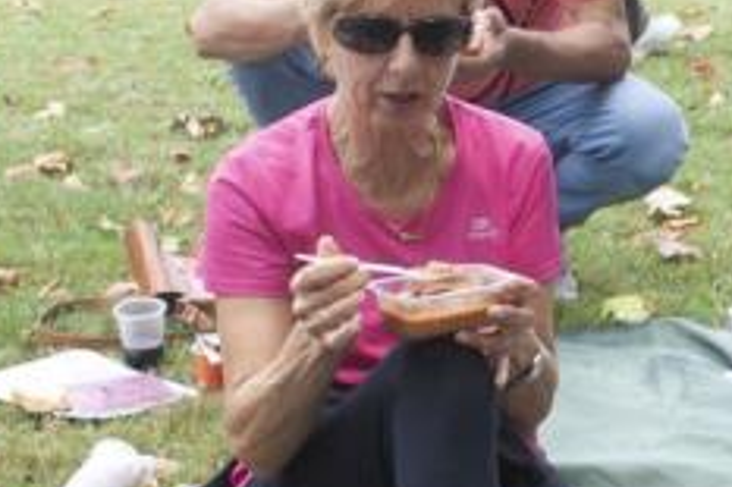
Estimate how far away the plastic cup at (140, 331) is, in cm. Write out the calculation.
Opposite edges: (140, 293), (140, 369)
Actual size ≈ 20.1 cm
Size in the image = 369 - 293 = 76 px
Focal length ≈ 2050 px
Distance = focal length · actual size / size in the image = 2050 · 20.1 / 76 = 542.2 cm
